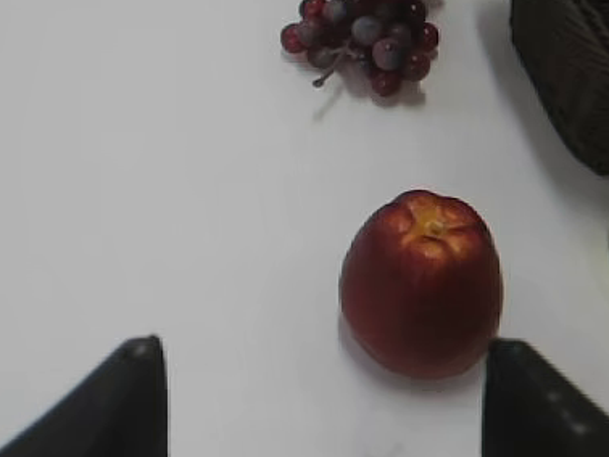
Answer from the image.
To centre the apple by trimming the frame, which side should I trim, right or left? Answer: left
Relative to the apple, is steering to the right a move away from or toward it? Answer: toward
